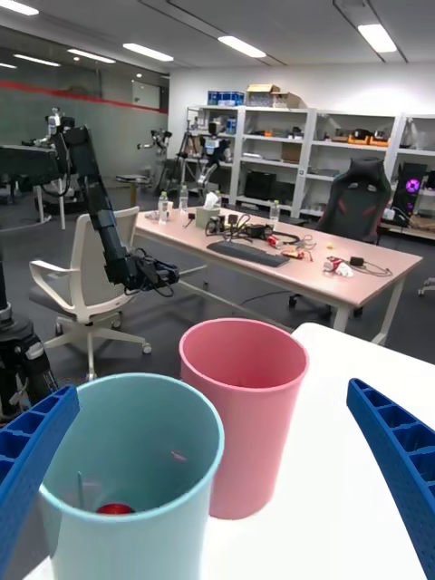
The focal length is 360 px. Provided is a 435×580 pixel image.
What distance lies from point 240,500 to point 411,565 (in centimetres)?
22.2

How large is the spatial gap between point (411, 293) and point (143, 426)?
3953mm

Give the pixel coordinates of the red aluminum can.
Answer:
[113,509]

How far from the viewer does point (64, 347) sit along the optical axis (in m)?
2.330

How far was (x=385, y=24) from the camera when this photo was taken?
4482 millimetres

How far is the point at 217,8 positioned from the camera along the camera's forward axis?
15.006ft

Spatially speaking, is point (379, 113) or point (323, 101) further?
point (323, 101)

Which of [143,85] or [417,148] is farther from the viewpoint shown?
[143,85]

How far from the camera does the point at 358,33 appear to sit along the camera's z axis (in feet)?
16.123

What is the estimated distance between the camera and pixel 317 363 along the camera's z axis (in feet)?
2.752

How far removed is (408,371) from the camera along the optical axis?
838 mm

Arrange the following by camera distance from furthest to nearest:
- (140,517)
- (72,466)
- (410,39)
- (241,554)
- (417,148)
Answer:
(417,148) > (410,39) > (241,554) > (72,466) > (140,517)

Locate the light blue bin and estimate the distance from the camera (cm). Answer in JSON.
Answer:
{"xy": [126, 480], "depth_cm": 41.1}

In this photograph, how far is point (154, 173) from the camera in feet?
26.426

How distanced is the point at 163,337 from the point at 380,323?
1.839 m

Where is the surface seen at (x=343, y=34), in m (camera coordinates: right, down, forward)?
(1.813, -3.653, 5.002)

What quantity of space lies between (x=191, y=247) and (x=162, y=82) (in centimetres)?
731.1

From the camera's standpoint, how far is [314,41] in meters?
5.325

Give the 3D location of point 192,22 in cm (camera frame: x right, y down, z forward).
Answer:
(-32.9, -387.9, 506.2)
